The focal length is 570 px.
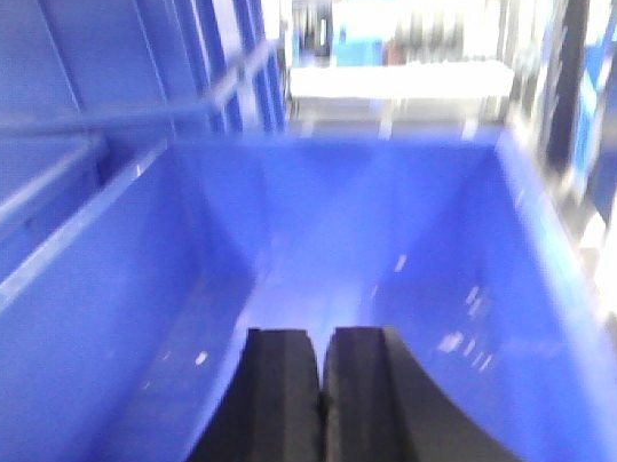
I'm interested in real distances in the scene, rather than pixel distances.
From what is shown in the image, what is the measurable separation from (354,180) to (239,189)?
4.77 inches

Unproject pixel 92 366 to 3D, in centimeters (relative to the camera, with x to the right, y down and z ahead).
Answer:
(-16.2, 10.2, 43.7)

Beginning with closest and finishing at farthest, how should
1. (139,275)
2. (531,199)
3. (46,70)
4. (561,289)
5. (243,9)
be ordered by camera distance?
(561,289) → (531,199) → (139,275) → (46,70) → (243,9)

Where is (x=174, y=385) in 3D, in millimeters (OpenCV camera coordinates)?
(-117, 136, 509)

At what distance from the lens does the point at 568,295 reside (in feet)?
1.062

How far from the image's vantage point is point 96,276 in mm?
444

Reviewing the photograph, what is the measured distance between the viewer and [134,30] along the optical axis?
21.88 inches

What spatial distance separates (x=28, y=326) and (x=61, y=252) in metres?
0.058

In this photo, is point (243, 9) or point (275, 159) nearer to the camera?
point (275, 159)

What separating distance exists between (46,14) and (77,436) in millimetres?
395

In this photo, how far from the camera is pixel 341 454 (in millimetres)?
82

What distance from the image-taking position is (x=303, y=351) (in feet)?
0.341

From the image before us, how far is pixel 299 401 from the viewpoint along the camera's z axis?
0.091m

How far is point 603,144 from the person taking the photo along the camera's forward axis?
33.24 inches

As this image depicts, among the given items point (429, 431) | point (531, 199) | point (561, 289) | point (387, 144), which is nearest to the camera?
point (429, 431)

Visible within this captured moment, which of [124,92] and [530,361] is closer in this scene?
[530,361]

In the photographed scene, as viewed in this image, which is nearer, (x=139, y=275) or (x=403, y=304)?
(x=139, y=275)

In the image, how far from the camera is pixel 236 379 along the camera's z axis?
9.7cm

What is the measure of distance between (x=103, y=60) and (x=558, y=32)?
62.1 cm

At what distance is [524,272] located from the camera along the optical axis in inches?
15.76

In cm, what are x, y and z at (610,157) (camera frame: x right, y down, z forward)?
(45.3, -11.1, 84.8)

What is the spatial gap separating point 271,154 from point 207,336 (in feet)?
0.626

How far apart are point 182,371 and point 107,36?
0.332 meters
